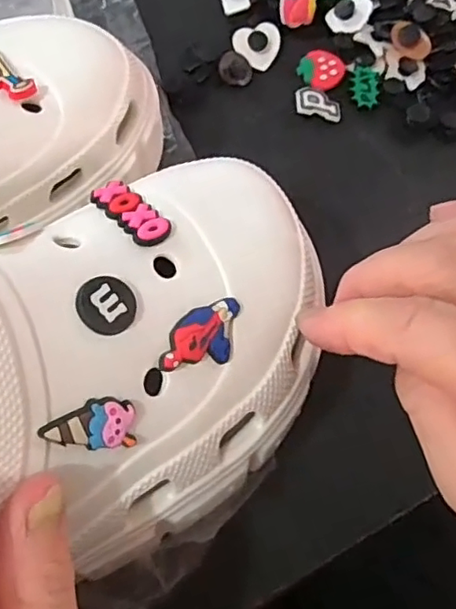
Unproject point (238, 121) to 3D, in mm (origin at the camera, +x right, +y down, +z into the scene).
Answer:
(5, -101, 322)

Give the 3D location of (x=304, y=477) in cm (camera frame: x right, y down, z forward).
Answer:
(3.2, 7.4, 26.3)

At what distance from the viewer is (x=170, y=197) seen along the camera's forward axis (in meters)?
0.202

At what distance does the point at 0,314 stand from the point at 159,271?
0.055 meters

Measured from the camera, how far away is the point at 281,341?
20.1 cm

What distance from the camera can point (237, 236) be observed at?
0.202m

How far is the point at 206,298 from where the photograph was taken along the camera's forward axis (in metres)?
0.192

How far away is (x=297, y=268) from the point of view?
0.208 metres

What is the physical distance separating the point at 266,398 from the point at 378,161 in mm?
179

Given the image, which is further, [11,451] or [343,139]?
[343,139]

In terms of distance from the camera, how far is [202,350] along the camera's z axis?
0.184 metres

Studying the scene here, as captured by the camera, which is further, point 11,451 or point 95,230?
point 95,230

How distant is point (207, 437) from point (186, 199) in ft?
0.262

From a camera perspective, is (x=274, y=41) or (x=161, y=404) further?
(x=274, y=41)

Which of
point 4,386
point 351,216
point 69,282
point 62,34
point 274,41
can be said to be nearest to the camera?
point 4,386

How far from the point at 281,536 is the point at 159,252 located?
0.137 m

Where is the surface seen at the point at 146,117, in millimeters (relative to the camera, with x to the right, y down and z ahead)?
(-35, -81, 249)

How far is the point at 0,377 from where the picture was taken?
5.79 inches

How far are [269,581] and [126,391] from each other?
0.122 m

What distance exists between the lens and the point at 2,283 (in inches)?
6.16

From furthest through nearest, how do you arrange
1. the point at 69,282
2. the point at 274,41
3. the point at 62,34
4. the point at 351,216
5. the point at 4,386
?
the point at 274,41 → the point at 351,216 → the point at 62,34 → the point at 69,282 → the point at 4,386

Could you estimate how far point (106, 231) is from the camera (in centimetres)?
18.9
